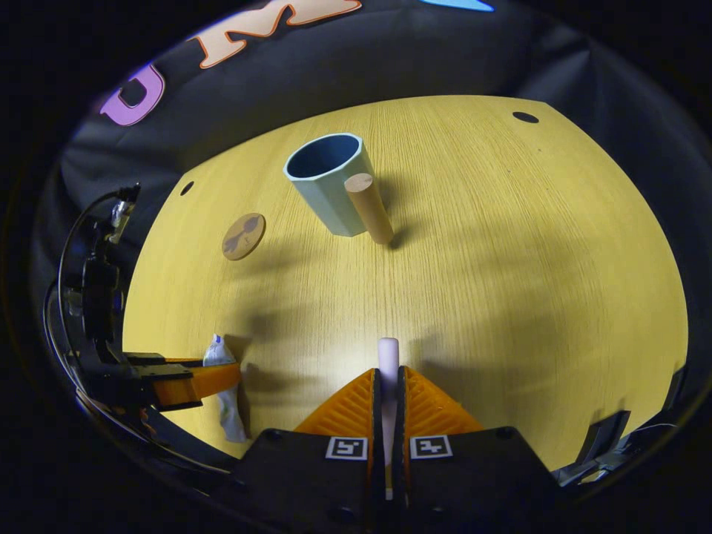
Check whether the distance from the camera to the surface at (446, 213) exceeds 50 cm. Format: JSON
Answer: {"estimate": false}
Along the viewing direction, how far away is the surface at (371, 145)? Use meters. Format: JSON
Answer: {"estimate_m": 0.331}
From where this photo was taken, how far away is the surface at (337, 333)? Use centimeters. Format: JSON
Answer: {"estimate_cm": 21.7}
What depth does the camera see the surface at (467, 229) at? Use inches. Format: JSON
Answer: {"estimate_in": 8.7}
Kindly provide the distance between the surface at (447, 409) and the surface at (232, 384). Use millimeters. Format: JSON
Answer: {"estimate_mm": 226}
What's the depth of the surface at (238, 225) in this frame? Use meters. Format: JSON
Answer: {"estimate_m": 0.331}
